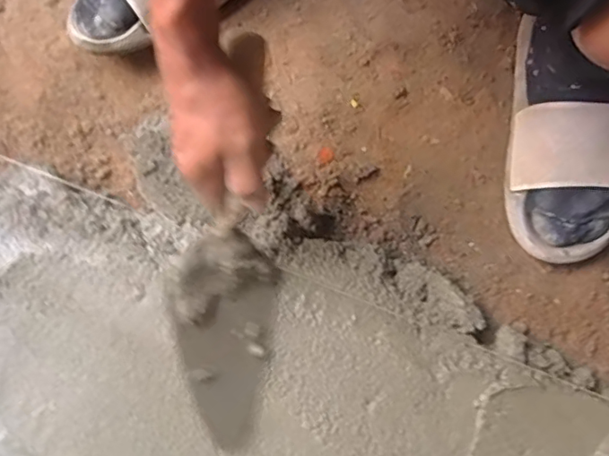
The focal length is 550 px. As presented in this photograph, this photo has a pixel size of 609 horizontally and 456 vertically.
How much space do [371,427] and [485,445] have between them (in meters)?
0.089

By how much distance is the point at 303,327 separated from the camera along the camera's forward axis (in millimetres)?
449

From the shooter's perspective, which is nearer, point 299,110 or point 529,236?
point 529,236

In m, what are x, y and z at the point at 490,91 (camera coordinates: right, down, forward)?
(0.183, -0.135, 0.536)

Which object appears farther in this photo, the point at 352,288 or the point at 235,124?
the point at 352,288

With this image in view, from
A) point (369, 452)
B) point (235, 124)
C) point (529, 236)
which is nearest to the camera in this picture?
point (235, 124)

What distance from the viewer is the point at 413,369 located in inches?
17.34

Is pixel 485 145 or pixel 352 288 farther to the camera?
pixel 485 145

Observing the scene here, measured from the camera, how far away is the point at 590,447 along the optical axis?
42.2 centimetres

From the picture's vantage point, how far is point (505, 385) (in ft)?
1.412

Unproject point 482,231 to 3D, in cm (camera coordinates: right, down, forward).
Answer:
(16.3, 0.3, 49.9)

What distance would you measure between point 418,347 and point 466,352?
0.040 metres

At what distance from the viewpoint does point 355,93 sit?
0.537 meters

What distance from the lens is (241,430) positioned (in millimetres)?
416

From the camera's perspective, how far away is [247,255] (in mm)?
438

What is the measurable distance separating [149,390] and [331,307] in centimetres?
15.9

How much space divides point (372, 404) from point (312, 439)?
5.5cm

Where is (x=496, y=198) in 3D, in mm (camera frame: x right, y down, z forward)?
(180, -28, 508)

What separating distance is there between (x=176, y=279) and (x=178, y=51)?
6.54 inches

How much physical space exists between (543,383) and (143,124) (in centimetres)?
42.1

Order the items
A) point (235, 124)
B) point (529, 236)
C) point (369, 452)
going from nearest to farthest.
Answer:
point (235, 124), point (369, 452), point (529, 236)

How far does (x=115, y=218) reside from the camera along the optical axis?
47.7 cm

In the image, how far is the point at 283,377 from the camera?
1.440 feet
